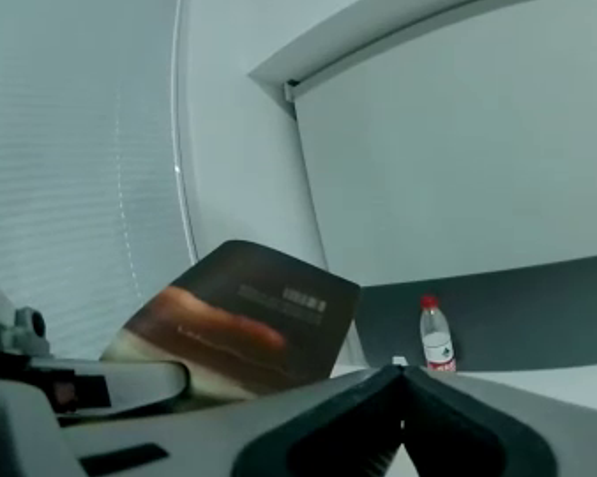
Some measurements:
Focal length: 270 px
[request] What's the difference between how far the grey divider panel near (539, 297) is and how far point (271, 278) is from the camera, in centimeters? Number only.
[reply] 12.6
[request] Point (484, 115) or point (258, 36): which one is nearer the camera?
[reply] point (484, 115)
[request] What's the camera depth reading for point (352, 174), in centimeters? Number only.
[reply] 83.0
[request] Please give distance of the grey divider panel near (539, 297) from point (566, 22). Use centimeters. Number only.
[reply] 71.2
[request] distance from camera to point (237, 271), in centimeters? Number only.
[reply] 22.9
